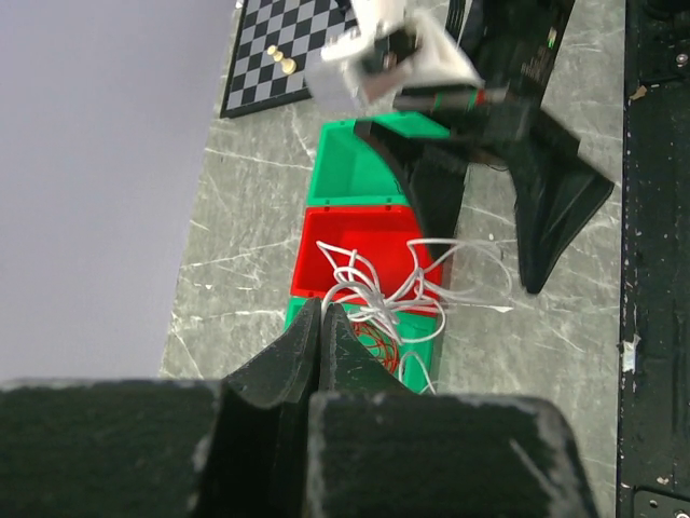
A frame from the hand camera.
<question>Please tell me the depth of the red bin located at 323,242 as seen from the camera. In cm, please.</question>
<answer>58.7 cm</answer>
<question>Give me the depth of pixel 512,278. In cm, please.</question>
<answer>48.7 cm</answer>
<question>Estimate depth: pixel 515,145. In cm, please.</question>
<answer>19.5 cm</answer>
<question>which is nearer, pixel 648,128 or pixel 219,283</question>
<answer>pixel 648,128</answer>
